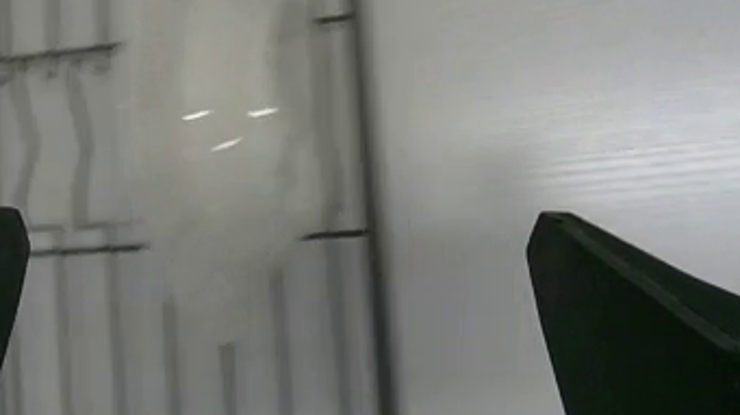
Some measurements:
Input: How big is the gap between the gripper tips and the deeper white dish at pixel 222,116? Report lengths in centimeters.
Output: Close to 16.2 centimeters.
